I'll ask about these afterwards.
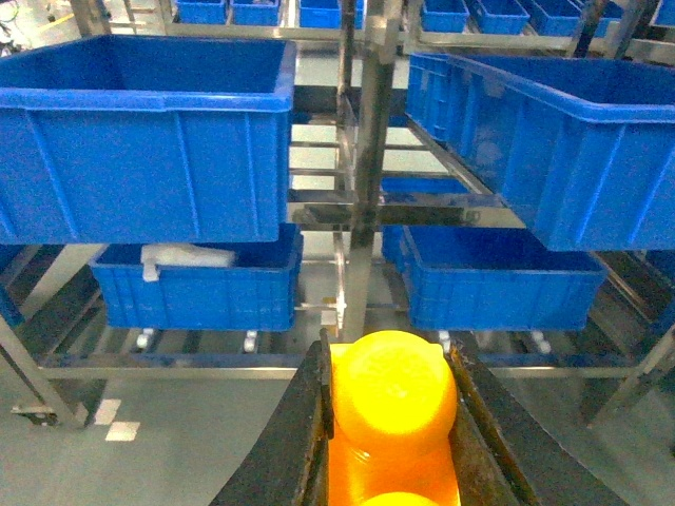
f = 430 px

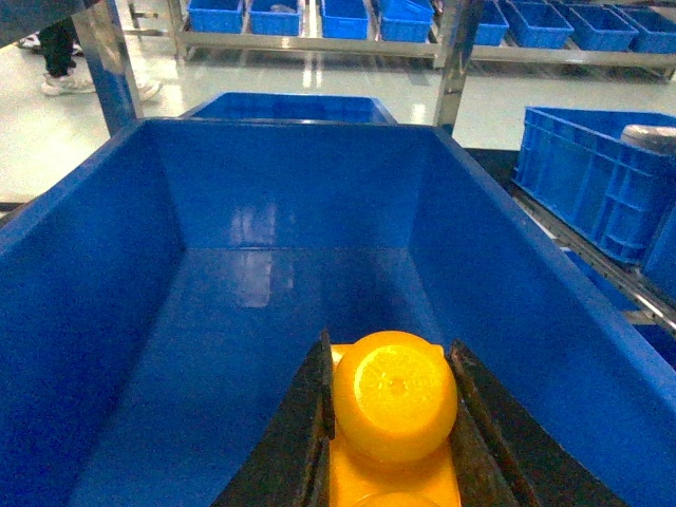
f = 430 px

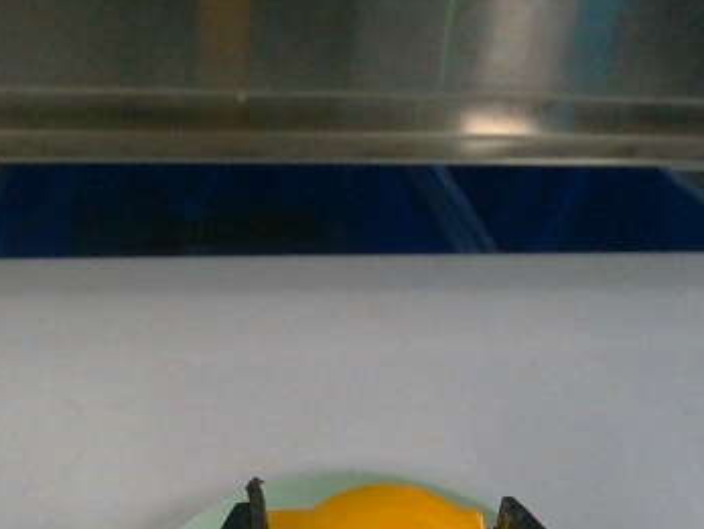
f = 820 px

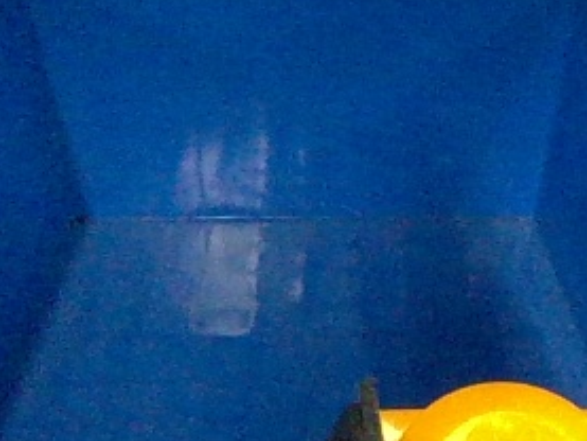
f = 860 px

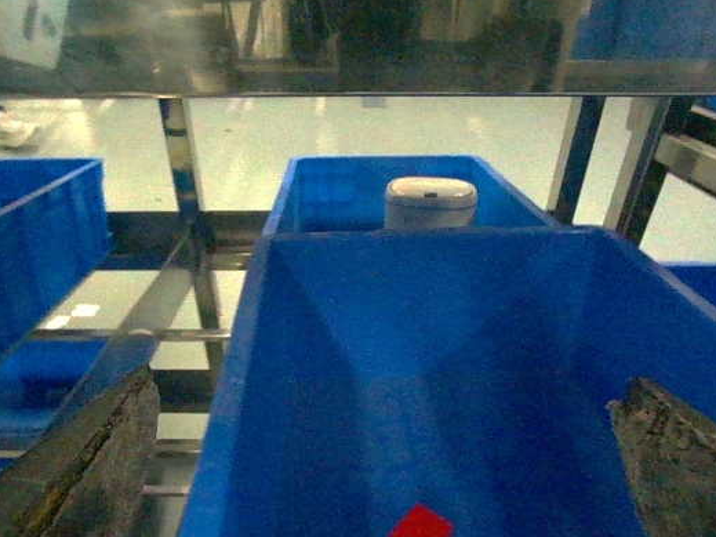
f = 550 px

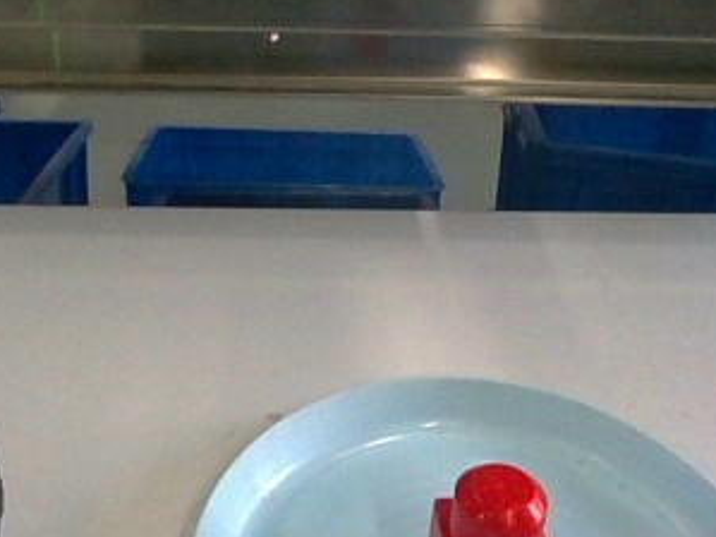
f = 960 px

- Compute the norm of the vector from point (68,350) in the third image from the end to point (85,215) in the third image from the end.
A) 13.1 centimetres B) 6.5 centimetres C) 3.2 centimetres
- A
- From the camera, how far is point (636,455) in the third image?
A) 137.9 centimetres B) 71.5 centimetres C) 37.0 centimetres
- C
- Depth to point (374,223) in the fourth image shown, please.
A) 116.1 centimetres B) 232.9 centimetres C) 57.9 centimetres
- C
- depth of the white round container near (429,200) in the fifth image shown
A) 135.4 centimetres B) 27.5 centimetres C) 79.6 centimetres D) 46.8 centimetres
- C
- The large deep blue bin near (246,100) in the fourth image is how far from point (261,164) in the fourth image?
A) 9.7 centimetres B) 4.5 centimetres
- B
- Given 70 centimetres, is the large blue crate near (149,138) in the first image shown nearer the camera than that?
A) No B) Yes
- B
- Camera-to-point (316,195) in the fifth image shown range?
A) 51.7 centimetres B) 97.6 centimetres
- B
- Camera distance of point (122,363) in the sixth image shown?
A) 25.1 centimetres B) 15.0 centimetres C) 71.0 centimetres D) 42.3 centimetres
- D
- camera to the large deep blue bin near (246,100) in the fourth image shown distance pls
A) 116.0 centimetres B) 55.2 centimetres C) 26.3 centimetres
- B
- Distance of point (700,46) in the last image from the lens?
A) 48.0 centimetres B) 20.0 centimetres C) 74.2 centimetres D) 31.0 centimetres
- A
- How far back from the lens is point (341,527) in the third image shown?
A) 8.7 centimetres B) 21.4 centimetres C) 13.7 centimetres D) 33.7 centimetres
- A
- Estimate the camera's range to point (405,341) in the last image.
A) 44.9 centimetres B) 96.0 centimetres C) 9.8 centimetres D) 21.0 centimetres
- A
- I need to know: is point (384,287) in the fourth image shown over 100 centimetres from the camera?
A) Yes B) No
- B
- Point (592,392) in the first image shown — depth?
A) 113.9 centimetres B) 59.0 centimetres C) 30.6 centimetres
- A
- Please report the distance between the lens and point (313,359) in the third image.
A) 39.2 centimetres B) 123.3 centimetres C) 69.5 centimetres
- A
